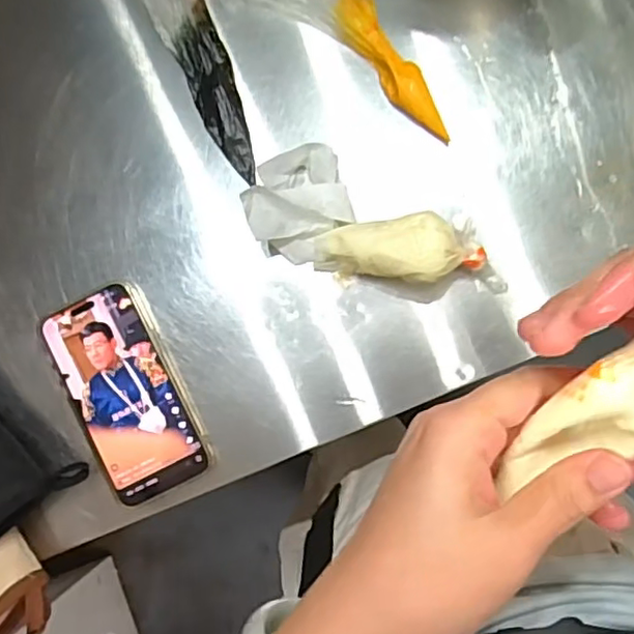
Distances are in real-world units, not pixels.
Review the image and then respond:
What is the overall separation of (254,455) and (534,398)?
0.291 metres

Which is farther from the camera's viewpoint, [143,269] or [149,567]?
[149,567]

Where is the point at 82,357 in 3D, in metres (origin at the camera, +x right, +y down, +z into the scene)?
(-0.178, 0.031, 0.490)

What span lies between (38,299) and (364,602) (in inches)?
15.53

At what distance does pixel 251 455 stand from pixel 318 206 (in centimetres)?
19.2

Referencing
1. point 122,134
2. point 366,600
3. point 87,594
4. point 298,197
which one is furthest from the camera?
point 87,594

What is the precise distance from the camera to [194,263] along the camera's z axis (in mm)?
504

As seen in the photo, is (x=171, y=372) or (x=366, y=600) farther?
(x=171, y=372)

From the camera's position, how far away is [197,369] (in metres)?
0.495

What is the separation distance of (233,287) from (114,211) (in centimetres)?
11.3

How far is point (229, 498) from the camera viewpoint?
1.315 meters

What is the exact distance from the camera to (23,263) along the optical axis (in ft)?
1.684

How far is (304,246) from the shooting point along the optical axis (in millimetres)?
485

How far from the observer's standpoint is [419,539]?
215 mm

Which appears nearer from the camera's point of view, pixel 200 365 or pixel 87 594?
pixel 200 365

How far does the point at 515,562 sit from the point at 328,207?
1.031ft

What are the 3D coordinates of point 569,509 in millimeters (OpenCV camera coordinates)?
(87, 66, 222)

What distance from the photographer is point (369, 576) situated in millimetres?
218

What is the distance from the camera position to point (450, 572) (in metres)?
0.211

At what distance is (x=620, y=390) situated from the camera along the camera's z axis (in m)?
0.216

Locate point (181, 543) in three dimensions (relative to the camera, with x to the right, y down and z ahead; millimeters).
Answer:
(-272, 456, 1301)

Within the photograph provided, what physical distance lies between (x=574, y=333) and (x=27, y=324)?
0.436m

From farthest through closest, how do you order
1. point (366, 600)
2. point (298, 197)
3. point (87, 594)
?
1. point (87, 594)
2. point (298, 197)
3. point (366, 600)
